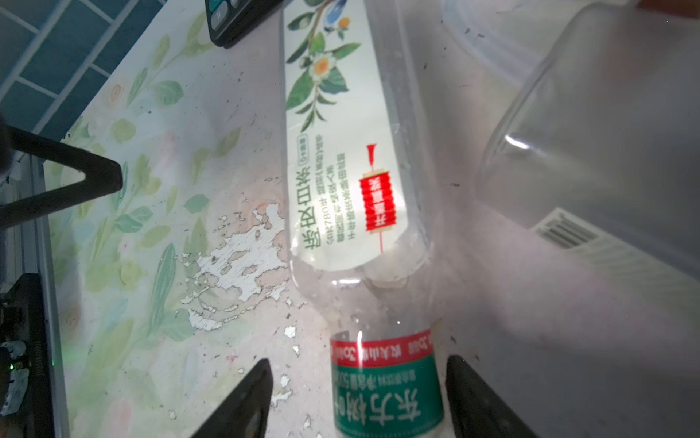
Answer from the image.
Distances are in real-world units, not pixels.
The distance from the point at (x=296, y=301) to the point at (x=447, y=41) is 7 in.
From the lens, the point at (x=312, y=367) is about 5 in away.
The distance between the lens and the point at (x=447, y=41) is 6 in.
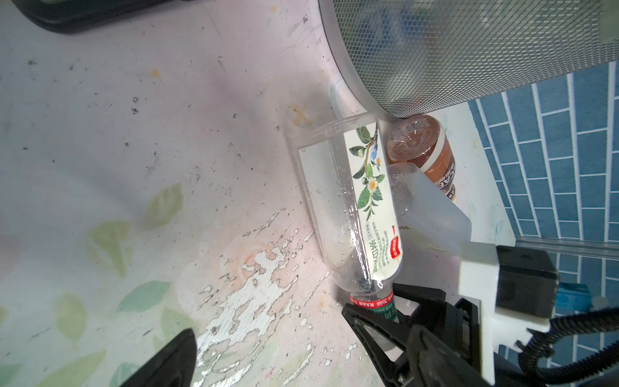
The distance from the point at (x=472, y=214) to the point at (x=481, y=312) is 16 in.
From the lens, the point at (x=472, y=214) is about 19 in away.
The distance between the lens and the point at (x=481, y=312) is 6 in.
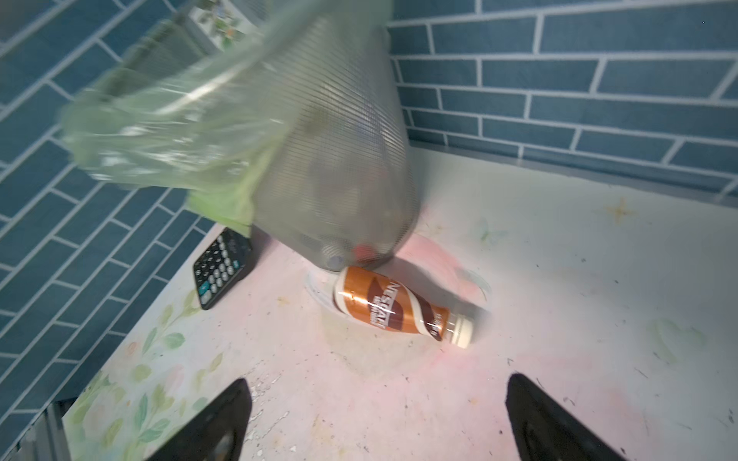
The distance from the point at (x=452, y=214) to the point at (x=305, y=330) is 11 in.
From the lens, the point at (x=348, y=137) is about 9 in away.
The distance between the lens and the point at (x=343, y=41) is 7 in.
